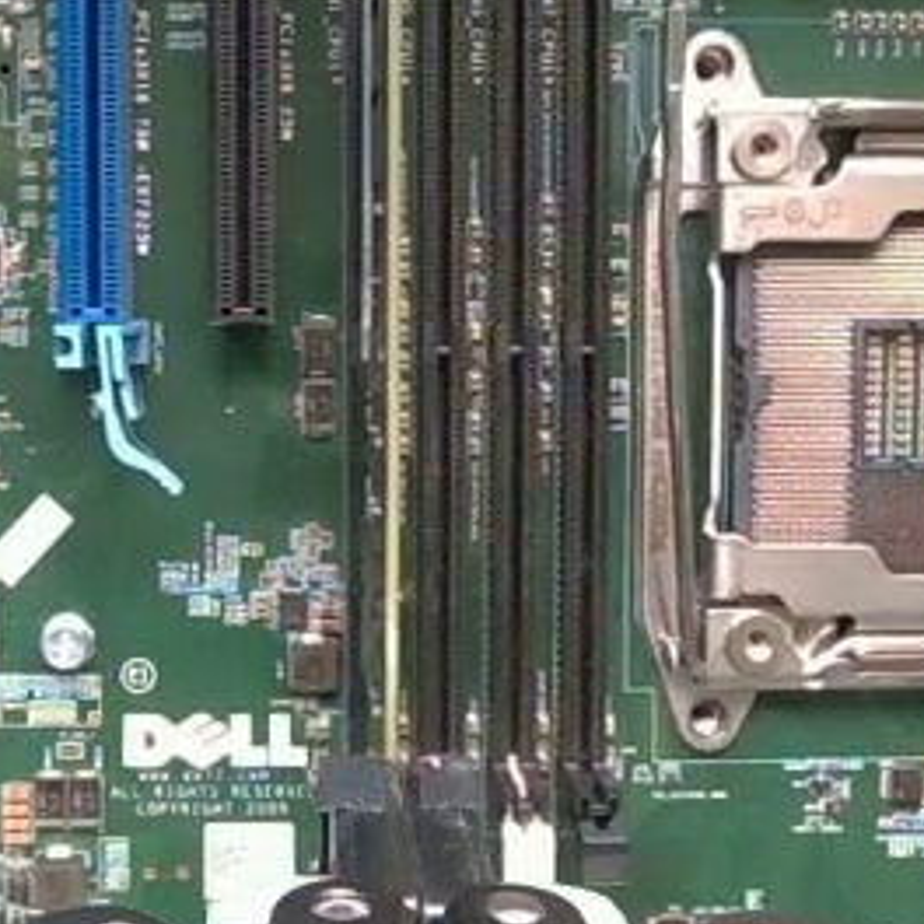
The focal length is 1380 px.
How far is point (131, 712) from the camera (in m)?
0.204
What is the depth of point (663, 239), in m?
0.187
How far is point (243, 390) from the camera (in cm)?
20.3
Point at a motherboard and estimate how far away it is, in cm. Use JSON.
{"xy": [355, 155], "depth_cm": 20.0}
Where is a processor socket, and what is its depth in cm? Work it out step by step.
Position in the image: (908, 299)
Opposite edges: (900, 104), (905, 689)
Size in pixels = sqrt((905 - 900)**2 + (689 - 104)**2) = 585 px
Actual size ~ 8.5 cm
Depth = focal length * actual size / size in pixels = 1380 * 8.5 / 585 = 20.1 cm
